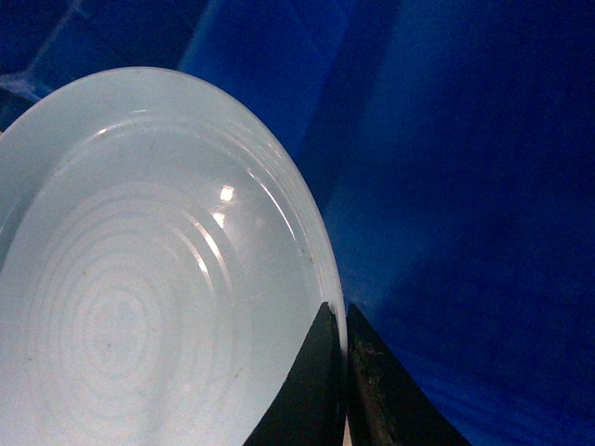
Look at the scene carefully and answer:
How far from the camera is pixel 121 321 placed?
13.2cm

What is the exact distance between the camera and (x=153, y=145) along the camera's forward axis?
0.443 ft

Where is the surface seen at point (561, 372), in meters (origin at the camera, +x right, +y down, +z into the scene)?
(0.184, 0.101, 0.265)

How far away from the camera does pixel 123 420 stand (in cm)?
12.7

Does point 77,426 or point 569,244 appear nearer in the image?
point 77,426

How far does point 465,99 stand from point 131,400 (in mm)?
372

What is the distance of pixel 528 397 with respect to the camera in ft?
0.89

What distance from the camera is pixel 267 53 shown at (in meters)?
0.35

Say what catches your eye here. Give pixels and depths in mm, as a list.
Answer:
- blue tray [446,186]: 347 mm

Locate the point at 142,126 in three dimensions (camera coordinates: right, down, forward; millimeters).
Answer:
(-59, -39, 137)

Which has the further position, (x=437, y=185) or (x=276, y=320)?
(x=437, y=185)

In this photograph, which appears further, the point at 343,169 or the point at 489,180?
the point at 343,169

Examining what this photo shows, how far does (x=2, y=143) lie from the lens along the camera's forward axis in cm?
13.6

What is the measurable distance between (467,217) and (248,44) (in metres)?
0.25

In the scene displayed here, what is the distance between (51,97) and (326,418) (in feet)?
0.47

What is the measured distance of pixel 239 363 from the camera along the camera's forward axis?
0.11 meters

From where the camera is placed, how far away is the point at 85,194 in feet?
0.48

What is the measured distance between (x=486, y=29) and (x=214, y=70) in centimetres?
28.1
